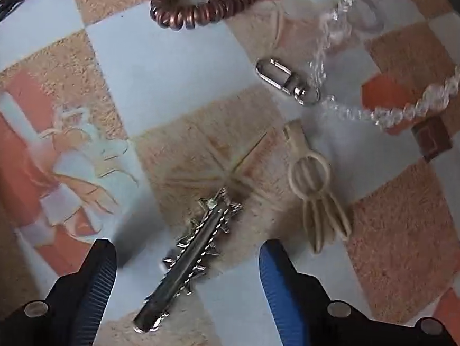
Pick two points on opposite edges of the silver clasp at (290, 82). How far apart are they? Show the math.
Real size ≈ 3.3 cm
Opposite edges: (257, 61), (318, 100)
Apparent size = √((318 − 257)² + (100 − 61)²) = 72 px
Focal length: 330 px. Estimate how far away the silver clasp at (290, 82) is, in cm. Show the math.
Depth = focal length × real size / apparent size = 330 × 3.3 / 72 = 15.1 cm
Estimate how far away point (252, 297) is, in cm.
12.0
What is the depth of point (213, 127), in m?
0.136
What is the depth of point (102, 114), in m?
0.140
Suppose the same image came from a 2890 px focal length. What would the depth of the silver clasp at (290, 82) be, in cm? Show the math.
Depth = focal length × real size / apparent size = 2890 × 3.3 / 72 = 132.5 cm
